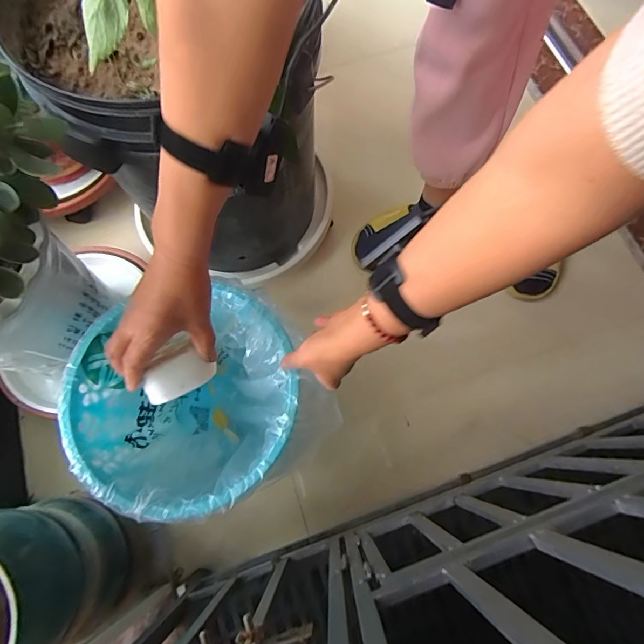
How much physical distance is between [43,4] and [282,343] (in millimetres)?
478

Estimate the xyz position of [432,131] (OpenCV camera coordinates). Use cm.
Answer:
(16.4, -28.2, 62.1)

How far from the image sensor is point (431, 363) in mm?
793

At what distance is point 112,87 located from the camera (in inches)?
17.59

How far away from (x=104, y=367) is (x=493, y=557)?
0.490 meters

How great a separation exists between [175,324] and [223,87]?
7.97 inches

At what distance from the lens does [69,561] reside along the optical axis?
0.484 m

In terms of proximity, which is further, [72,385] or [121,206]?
[121,206]

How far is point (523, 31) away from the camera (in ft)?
1.801

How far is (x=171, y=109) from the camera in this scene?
295mm

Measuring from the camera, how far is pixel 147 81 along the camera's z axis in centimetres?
45.2

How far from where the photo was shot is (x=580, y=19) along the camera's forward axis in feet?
3.297

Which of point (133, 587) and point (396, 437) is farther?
point (396, 437)

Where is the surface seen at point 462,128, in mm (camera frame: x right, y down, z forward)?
(204, -282, 611)

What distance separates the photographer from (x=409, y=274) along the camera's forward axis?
330 millimetres

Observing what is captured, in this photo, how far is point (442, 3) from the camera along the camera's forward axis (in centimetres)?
46.4

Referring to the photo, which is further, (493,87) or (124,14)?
(493,87)

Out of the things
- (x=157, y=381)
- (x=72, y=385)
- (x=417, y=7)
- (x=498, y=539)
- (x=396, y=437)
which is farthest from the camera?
(x=417, y=7)

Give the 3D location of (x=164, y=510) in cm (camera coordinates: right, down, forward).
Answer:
(-17.7, 21.2, 47.2)

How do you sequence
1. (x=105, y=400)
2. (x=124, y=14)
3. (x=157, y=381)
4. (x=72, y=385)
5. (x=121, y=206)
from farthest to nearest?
(x=121, y=206) → (x=105, y=400) → (x=72, y=385) → (x=157, y=381) → (x=124, y=14)

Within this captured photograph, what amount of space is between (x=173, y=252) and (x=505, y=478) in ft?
1.593

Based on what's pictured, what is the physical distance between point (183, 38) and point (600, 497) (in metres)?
0.459

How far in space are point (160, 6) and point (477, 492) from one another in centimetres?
59.2
